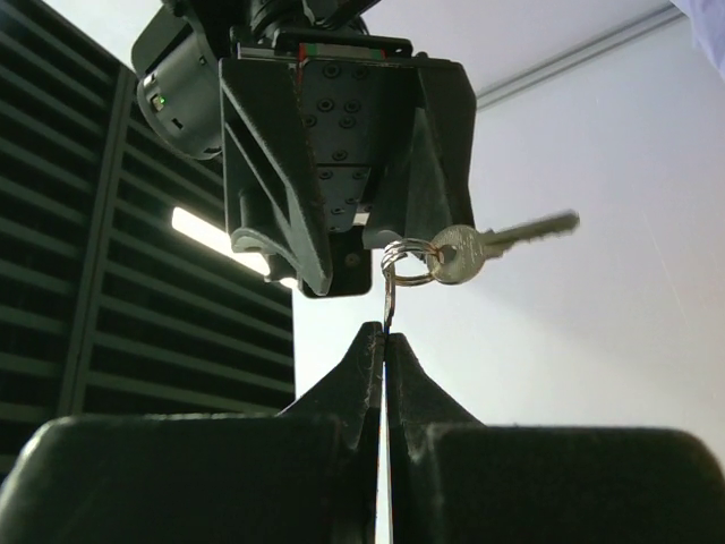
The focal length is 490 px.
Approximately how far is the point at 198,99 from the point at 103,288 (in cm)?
246.9

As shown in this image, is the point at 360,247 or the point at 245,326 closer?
the point at 360,247

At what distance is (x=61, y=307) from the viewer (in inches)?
88.09

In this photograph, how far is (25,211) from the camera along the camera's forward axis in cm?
226.9

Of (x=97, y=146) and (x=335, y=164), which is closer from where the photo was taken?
(x=335, y=164)

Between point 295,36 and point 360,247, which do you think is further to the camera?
point 360,247

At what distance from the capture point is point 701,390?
61.9cm

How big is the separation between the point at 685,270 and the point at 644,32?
0.453m

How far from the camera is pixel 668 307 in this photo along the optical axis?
0.674 meters

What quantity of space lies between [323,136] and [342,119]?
0.036ft

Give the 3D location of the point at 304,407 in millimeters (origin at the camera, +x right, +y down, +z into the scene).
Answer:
(-10, 24, 87)

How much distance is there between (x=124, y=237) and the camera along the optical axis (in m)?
2.556

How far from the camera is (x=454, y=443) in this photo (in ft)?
0.111

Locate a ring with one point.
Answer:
(407, 262)

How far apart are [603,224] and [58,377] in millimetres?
2206

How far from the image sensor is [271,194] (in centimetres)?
15.6

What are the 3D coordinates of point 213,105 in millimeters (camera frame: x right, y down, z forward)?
(-76, -86, 257)

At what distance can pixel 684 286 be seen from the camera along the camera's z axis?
673 mm

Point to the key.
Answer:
(387, 304)
